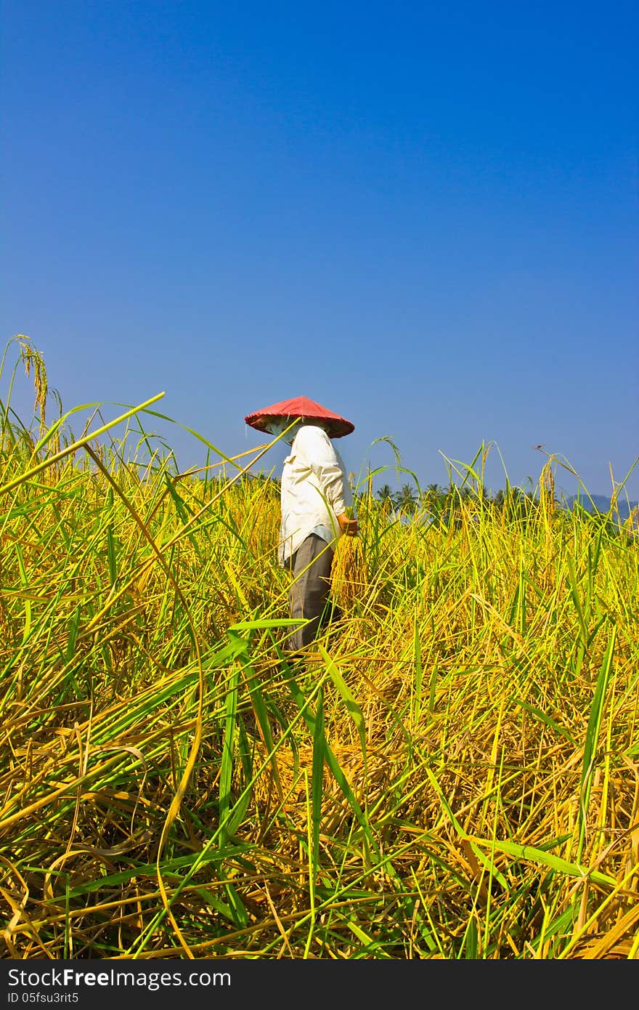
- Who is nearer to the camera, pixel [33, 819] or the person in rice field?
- pixel [33, 819]
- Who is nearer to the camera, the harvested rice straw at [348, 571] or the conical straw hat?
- the harvested rice straw
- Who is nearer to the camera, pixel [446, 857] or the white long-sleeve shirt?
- pixel [446, 857]
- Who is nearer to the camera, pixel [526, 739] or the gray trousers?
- pixel [526, 739]
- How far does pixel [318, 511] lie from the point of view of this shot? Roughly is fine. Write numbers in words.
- four hundred eighteen centimetres
